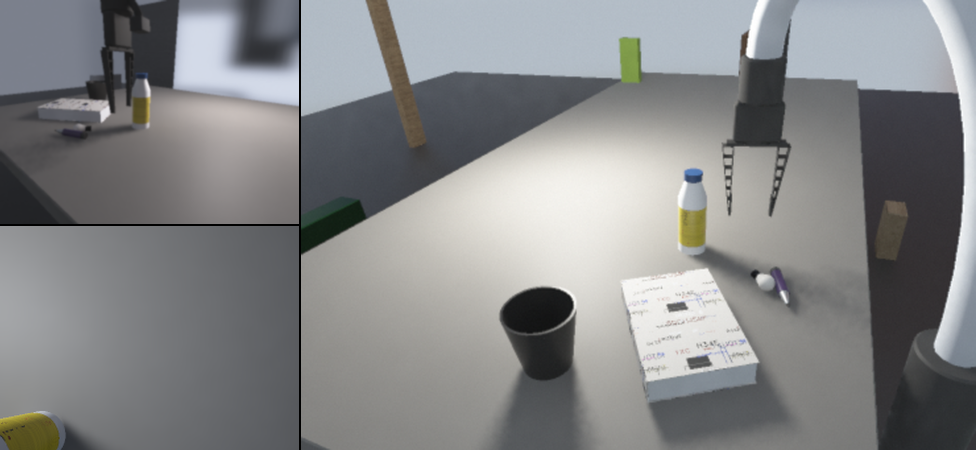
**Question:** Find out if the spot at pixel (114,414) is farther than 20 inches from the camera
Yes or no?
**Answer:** No.

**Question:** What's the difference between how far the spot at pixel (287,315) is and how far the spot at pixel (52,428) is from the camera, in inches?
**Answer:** 1.9 inches.

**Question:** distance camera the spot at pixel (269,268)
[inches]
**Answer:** 9.5 inches.

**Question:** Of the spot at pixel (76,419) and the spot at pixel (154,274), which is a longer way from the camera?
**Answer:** The spot at pixel (154,274).

